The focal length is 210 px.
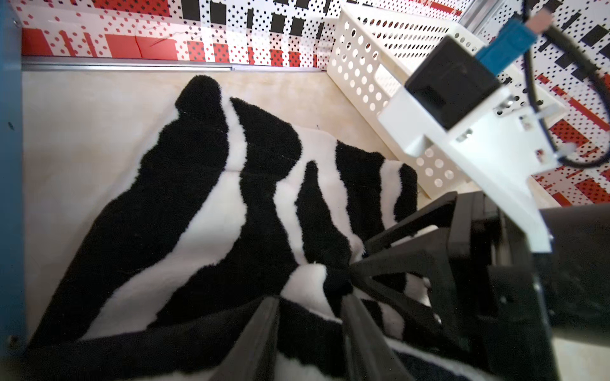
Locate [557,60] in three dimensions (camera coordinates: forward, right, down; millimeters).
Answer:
(365, 429, -206)

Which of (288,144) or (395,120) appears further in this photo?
(288,144)

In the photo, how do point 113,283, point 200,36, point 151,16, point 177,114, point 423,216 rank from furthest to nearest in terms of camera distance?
1. point 200,36
2. point 151,16
3. point 177,114
4. point 423,216
5. point 113,283

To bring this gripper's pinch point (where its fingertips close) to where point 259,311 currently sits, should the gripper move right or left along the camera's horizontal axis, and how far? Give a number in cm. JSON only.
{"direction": "left", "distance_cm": 1.8}

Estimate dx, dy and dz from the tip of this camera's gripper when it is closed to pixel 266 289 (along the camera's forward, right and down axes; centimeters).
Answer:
(3.6, -2.5, 0.8)

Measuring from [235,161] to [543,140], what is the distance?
18.5 cm

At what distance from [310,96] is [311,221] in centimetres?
18.0

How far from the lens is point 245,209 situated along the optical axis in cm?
15.8

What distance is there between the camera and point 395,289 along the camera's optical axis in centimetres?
15.2

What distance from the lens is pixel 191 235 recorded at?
13.6cm

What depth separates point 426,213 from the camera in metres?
0.15

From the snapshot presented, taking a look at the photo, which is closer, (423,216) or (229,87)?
(423,216)

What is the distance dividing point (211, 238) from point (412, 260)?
123mm

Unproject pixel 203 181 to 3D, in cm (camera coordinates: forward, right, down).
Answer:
(15.8, -7.7, -0.5)

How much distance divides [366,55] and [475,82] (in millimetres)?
200

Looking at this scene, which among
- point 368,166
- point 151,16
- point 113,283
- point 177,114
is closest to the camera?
point 113,283

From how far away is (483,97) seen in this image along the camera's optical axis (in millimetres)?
91

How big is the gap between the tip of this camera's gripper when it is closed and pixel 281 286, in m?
0.04

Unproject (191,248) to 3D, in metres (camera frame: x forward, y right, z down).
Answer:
(0.132, -0.072, 0.035)

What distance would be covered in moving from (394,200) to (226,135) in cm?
16.6

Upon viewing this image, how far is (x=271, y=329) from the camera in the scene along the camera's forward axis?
0.258ft

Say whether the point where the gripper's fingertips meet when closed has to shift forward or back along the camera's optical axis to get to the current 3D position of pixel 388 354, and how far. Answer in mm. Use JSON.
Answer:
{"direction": "back", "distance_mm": 33}

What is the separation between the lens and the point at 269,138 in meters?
0.20

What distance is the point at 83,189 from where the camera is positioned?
14.8cm

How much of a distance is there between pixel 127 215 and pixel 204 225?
4.3 centimetres

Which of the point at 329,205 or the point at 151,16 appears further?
the point at 151,16

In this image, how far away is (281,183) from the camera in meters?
0.18
